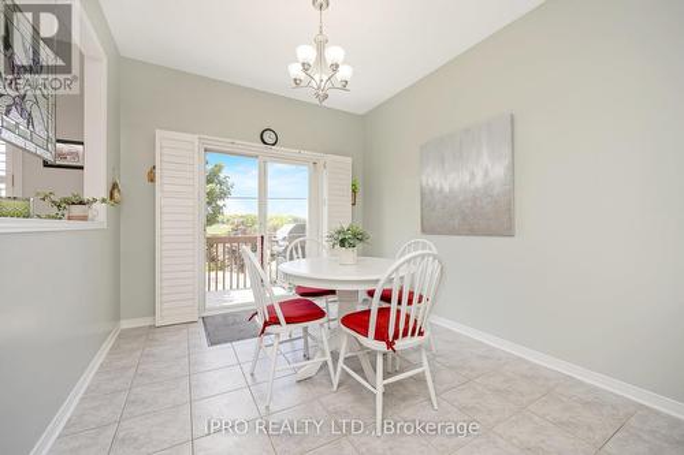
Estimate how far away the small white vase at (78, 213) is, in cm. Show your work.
Opposite edges: (66, 213), (89, 213)
Real size ≈ 15.7 cm
Size in the image = 89 - 66 = 23 px
Focal length ≈ 280 px
Depth = focal length * real size / size in the image = 280 * 15.7 / 23 = 191.1 cm
